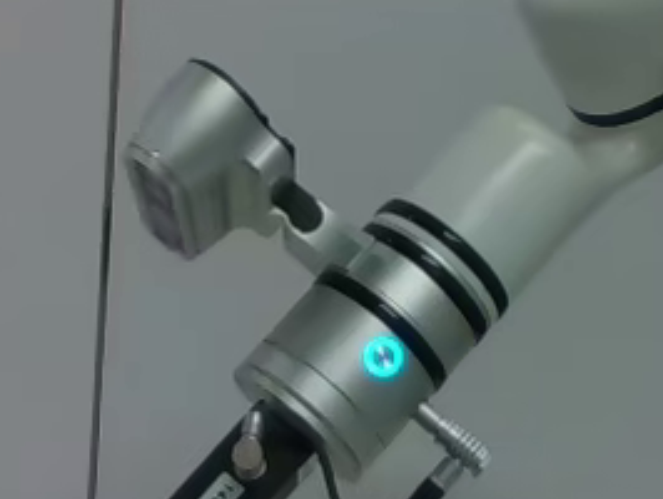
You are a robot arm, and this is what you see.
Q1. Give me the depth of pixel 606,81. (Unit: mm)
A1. 535mm.

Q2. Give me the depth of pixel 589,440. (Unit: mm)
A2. 794mm.

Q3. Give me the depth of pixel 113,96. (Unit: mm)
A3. 798mm.

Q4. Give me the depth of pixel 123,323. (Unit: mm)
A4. 811mm.

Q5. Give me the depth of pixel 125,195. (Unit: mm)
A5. 802mm.

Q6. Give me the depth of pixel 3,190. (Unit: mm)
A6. 807mm.

